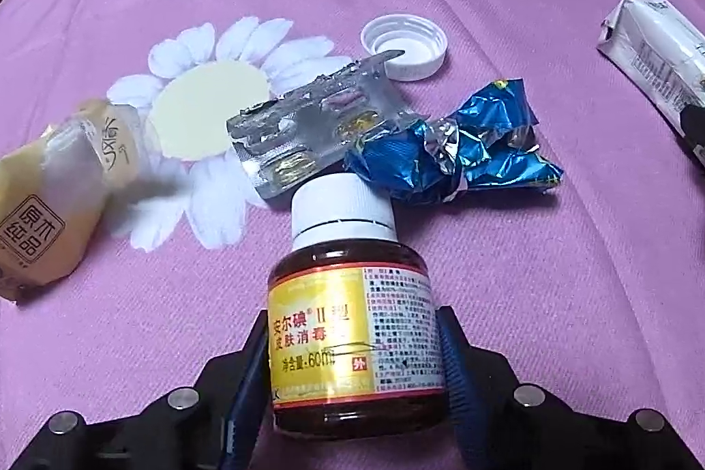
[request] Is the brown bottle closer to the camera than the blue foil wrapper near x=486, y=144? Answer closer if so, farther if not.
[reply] closer
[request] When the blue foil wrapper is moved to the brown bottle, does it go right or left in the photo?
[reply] left
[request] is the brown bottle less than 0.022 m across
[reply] no
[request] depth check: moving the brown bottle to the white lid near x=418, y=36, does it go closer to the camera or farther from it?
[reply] farther
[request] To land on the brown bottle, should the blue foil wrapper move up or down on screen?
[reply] down
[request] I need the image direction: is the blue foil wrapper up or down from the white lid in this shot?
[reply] down
